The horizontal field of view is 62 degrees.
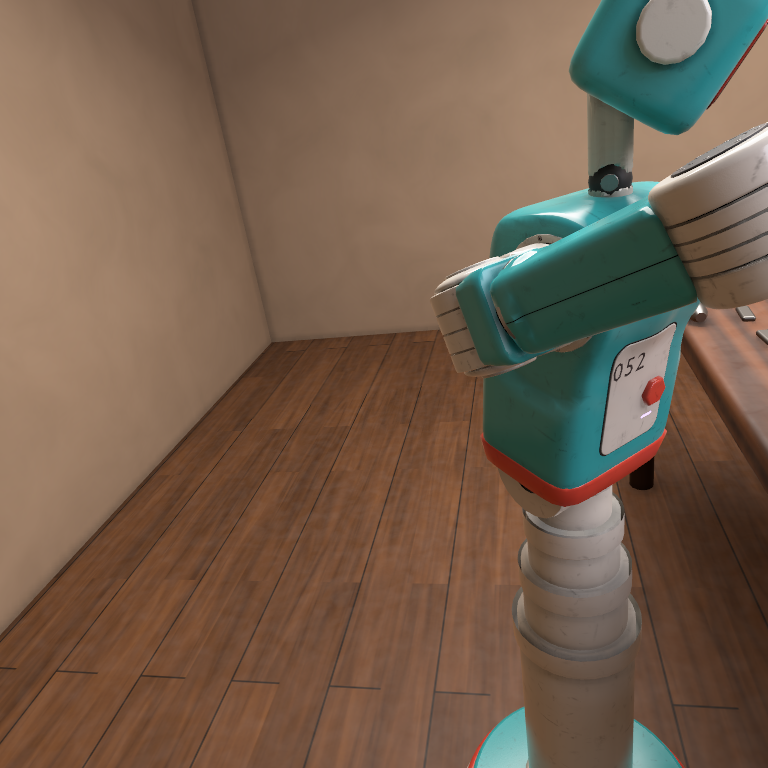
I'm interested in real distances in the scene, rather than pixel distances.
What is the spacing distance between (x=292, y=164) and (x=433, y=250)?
840 millimetres

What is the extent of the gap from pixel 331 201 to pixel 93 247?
1376mm

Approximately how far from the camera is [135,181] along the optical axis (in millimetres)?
2484

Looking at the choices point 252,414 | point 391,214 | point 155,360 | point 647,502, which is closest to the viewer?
point 647,502

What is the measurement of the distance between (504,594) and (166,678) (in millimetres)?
848

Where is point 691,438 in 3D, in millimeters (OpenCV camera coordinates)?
(1030, 183, 2131)

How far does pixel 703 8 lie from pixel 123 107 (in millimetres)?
2481

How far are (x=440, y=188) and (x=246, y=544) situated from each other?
6.611 feet

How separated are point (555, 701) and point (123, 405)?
6.391 ft

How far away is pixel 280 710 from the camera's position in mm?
1395

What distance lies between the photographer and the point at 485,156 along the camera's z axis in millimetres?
3052

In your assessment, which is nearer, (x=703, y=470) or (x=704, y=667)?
(x=704, y=667)

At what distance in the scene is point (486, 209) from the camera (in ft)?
10.355

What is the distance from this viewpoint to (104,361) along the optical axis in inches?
88.35

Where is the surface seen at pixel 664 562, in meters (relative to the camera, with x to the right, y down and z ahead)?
(0.718, 0.457, 1.629)

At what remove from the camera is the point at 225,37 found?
3040 mm

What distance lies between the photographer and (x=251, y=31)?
3.008m

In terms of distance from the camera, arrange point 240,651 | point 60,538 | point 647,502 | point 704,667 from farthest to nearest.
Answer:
point 60,538 → point 647,502 → point 240,651 → point 704,667

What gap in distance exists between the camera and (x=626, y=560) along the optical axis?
0.779m

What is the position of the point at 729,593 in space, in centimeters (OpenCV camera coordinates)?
(81.8, 49.6, 150.6)

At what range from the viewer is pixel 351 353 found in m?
3.337

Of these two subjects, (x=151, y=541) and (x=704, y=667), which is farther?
(x=151, y=541)

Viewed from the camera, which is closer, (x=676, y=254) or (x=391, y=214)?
(x=676, y=254)
